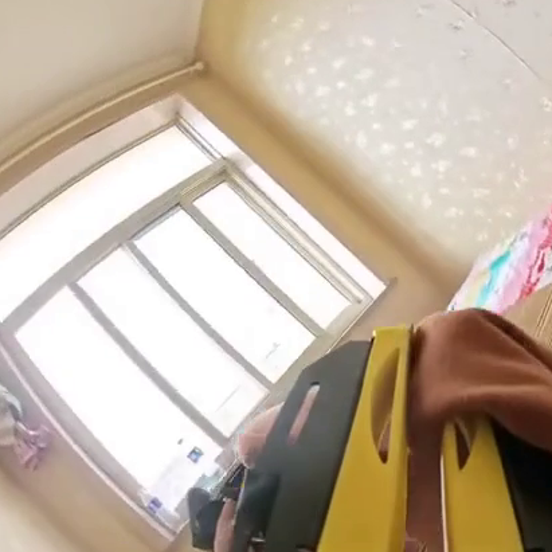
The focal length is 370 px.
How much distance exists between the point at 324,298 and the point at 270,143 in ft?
3.596

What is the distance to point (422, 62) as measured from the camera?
1546 mm

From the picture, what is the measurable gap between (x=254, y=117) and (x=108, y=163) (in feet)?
3.439

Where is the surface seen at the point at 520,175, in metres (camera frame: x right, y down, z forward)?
(1.085, -0.520, 1.471)

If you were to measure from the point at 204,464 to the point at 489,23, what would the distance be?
2.371m

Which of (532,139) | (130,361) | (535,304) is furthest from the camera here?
(130,361)

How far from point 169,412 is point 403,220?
171.9 centimetres

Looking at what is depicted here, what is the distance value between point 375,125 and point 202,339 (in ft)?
4.899

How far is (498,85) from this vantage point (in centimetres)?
133.0

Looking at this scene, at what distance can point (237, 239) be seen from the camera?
2457mm

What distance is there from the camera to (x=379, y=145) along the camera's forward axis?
201.1 cm

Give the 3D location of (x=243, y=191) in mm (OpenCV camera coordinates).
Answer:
(-232, -565, 2591)

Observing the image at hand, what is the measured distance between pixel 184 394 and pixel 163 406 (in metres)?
0.132

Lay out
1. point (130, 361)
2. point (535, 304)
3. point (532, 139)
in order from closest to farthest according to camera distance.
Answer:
1. point (535, 304)
2. point (532, 139)
3. point (130, 361)

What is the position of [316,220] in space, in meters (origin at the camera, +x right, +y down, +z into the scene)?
(0.238, -0.342, 2.344)

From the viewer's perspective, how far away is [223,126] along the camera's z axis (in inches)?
100.09

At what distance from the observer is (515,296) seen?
41.63 inches

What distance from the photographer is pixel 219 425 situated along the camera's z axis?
191.5cm

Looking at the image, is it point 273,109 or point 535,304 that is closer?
point 535,304

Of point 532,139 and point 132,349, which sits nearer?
point 532,139

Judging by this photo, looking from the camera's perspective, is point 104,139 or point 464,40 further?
point 104,139

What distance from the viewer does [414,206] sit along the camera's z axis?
6.788 feet

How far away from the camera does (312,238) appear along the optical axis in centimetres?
246.2
